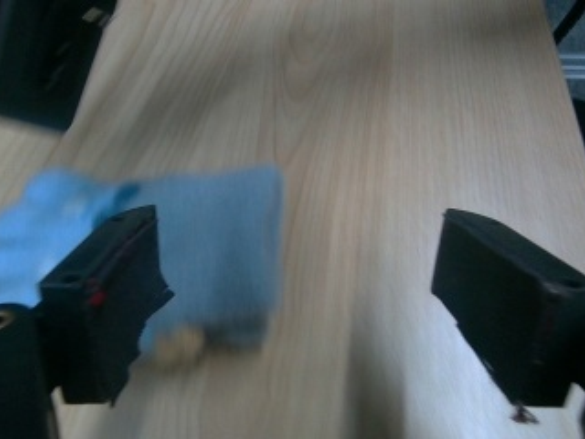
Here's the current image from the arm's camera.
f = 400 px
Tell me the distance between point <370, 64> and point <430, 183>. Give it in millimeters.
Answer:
83 mm
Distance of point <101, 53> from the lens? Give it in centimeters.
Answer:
25.1 cm
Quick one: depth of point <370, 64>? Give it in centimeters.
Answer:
21.7 cm
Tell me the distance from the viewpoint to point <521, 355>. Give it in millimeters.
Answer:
75 mm
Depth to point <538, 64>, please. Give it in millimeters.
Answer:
205 mm
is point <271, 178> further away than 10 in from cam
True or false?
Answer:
false
